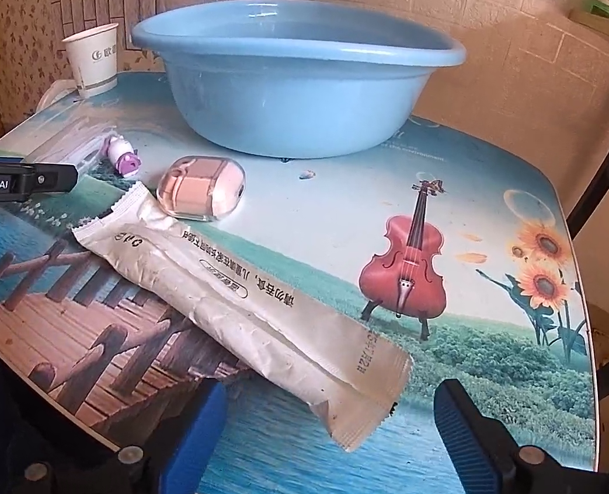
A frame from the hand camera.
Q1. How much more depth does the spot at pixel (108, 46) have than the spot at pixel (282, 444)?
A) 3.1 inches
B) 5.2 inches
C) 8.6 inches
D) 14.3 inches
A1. C

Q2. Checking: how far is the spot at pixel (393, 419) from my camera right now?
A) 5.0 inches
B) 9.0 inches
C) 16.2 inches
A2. A

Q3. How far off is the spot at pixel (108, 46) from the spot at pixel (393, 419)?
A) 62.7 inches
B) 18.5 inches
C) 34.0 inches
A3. B

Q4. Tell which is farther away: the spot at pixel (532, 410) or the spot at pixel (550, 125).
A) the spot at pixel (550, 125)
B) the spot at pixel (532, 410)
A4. A

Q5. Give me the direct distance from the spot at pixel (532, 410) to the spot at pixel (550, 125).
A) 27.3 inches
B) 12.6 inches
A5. A

